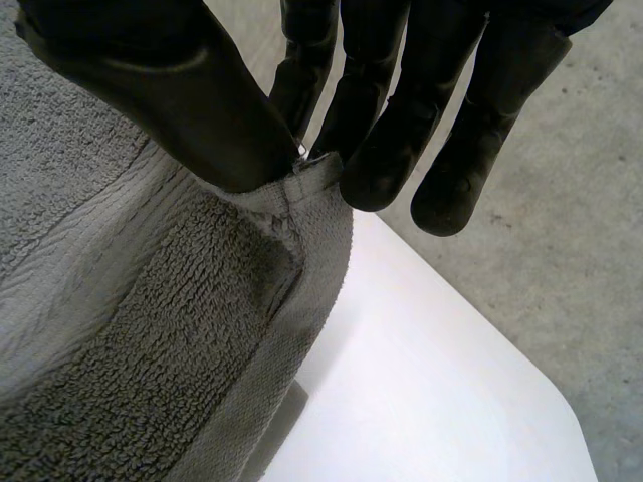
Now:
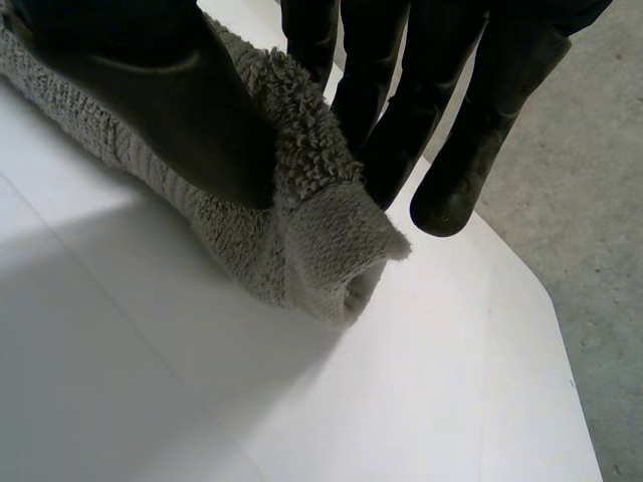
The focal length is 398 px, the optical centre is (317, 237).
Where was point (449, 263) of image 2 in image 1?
[460, 433]
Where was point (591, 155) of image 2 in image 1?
[603, 257]
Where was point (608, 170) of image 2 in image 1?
[624, 273]
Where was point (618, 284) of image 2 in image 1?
out of view
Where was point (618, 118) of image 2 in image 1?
[629, 220]
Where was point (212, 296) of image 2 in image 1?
out of view
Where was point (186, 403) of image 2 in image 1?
out of view
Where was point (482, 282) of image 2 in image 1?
[500, 442]
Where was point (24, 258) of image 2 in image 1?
out of view
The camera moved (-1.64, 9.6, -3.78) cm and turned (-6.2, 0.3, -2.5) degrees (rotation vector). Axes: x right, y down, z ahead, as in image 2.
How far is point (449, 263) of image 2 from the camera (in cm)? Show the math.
Match in image 1: (460, 433)
Lens distortion: small
With the camera's turn undone = (460, 433) rotated by (6.2, -0.3, 2.5) degrees = (444, 387)
Disparity in y = 387 - 263 = 124 px
Pixels from centre = 387 - 237 = 150 px
Depth = (focal length × move down - pixels from centre × move ahead) / disparity = (398 × 9.6 - 150 × (-3.78)) / 124 = (3820.8 - (-567)) / 124 = 4387.8 / 124 = 35.4 cm
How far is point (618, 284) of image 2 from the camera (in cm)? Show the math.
Match in image 1: out of view, so can't triangulate
Depth ≈ 54.6 cm
